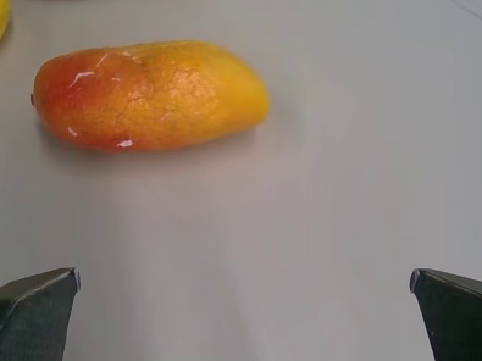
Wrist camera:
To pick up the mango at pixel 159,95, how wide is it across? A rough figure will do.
About 49 millimeters.
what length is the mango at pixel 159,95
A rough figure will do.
It measures roughly 108 millimeters.
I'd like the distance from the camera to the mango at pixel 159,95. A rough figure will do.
Maybe 216 millimeters.
